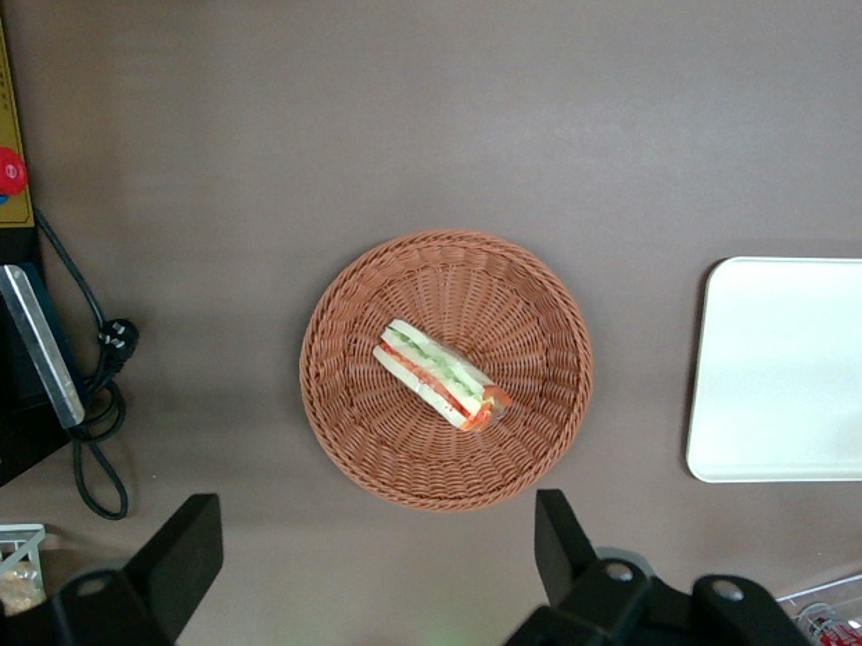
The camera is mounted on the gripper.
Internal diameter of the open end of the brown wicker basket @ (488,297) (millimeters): 275
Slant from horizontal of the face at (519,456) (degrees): 50
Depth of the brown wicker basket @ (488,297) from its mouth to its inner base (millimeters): 45
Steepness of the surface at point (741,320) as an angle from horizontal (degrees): 1
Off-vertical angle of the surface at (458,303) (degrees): 89
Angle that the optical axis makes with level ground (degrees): 78
